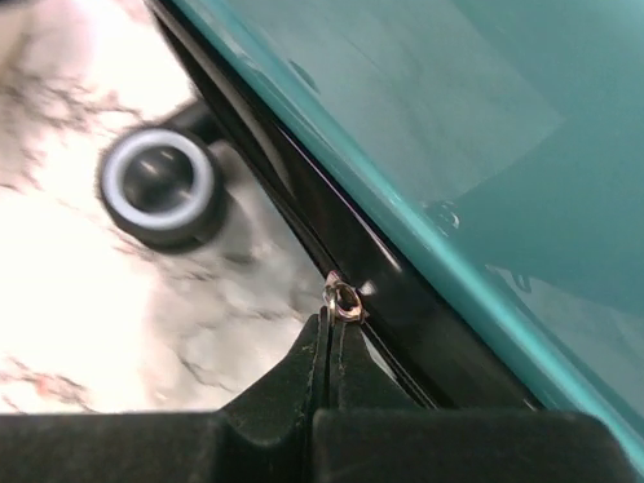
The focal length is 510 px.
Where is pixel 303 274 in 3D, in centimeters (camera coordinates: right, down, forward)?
(-0.9, 1.7, 26.7)

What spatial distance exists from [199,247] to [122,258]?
0.135 feet

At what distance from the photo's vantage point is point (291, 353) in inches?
4.48

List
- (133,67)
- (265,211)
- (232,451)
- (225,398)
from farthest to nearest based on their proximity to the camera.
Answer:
(133,67), (265,211), (225,398), (232,451)

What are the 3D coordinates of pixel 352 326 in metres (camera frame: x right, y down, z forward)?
(0.008, 0.023, 0.135)

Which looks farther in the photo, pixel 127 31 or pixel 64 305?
pixel 127 31

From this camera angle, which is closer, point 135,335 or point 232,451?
point 232,451

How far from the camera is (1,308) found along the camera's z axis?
266mm

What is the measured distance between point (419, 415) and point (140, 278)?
0.255 meters

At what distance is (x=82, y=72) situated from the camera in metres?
0.311

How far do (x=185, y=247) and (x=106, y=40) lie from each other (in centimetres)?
14.6

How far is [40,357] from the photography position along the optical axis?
0.257 m

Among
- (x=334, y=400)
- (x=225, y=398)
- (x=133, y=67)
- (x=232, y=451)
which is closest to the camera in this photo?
(x=232, y=451)

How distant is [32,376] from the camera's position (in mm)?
254

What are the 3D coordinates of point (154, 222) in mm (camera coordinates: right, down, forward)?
(-73, -8, 227)

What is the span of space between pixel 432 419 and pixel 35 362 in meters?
0.272

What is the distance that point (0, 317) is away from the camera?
26.4 cm

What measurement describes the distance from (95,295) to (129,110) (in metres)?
0.109

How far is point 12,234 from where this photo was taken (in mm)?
278

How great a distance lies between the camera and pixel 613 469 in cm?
3.0

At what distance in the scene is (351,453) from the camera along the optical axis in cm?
3.2

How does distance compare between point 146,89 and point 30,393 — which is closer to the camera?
point 30,393

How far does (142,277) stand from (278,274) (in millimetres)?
70
